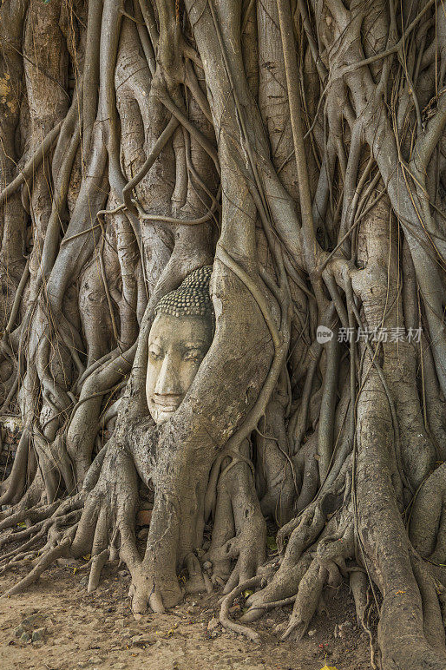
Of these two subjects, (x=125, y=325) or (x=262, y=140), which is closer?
(x=262, y=140)

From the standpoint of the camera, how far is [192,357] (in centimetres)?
322

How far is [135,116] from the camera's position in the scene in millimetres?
4024

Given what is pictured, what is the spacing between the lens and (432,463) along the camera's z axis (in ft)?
9.16

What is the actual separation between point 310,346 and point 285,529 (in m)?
1.09

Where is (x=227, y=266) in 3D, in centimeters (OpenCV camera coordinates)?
(3, -39, 320)

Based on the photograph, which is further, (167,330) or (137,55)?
(137,55)

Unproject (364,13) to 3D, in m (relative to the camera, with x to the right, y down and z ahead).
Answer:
(0.77, -1.76, 3.10)

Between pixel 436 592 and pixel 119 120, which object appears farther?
pixel 119 120

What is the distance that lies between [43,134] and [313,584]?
4040mm

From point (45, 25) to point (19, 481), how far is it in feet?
11.9

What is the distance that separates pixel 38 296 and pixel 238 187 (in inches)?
77.9

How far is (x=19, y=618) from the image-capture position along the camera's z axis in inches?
101

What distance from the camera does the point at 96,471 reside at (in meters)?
3.57

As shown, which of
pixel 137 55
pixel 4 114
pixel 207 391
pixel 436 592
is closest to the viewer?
pixel 436 592

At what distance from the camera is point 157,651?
7.48 feet

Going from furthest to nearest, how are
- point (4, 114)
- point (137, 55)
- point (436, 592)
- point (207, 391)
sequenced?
1. point (4, 114)
2. point (137, 55)
3. point (207, 391)
4. point (436, 592)

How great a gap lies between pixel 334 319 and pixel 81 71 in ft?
9.51

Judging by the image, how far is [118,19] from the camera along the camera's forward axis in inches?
157

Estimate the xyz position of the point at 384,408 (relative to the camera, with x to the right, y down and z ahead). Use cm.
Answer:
(81, 37, 286)

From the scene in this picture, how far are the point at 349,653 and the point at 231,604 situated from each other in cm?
58

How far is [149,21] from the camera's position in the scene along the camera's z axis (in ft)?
12.8

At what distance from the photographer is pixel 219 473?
317 cm
